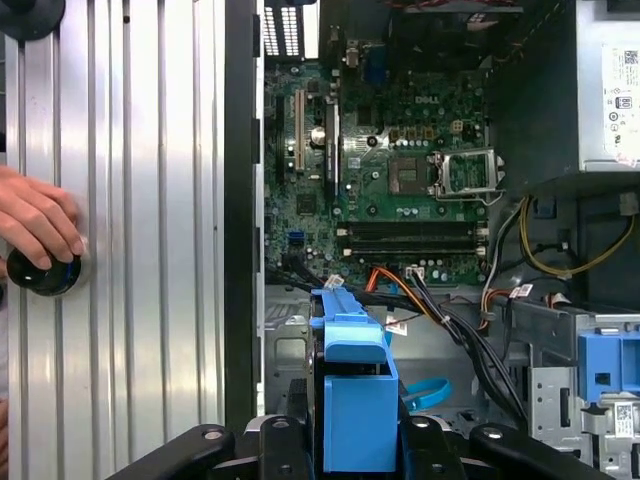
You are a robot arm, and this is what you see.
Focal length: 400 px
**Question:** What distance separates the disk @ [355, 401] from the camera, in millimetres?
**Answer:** 110 millimetres

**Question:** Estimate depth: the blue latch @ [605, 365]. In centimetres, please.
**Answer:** 27.4 centimetres

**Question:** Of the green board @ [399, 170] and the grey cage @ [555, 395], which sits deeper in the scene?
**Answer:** The green board

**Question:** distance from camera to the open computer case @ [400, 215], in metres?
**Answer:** 0.430 metres

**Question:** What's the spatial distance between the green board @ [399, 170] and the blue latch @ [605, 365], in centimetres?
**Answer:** 25.3 centimetres

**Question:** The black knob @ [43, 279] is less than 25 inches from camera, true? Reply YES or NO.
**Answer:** YES

